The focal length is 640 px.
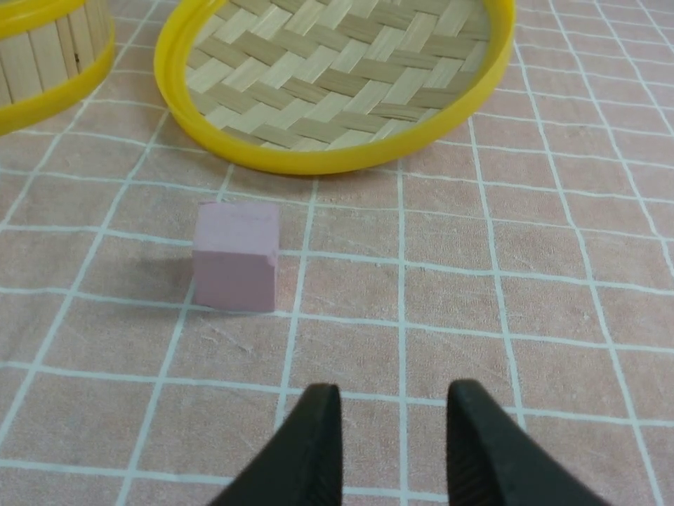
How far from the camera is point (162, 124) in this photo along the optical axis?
388 millimetres

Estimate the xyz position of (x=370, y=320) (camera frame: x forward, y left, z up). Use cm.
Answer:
(28.3, -1.5, -3.0)

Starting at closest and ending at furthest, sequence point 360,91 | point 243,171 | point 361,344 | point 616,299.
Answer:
point 361,344
point 616,299
point 243,171
point 360,91

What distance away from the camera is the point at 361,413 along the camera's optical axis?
0.247m

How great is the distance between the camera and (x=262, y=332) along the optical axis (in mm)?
274

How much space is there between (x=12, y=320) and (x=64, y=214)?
0.069 m

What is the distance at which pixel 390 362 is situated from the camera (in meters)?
0.266

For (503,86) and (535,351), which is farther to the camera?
(503,86)

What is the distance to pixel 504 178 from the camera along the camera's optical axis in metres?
0.373

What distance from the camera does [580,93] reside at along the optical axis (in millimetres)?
460

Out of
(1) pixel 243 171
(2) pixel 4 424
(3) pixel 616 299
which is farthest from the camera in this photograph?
(1) pixel 243 171

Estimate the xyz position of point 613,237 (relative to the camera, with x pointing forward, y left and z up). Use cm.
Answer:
(33.9, -14.9, 0.9)

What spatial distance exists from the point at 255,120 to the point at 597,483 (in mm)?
268

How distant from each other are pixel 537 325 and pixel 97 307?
0.195 metres

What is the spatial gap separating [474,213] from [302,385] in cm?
14.8

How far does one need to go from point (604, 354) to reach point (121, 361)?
205 millimetres

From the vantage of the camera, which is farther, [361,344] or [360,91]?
[360,91]

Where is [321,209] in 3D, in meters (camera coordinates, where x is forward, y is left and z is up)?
(0.339, 0.008, 0.023)

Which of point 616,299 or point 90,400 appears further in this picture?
point 616,299

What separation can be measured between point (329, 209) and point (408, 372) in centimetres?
11.1

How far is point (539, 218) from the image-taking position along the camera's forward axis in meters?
0.348

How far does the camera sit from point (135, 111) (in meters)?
0.394

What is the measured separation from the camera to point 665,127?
43.2 cm
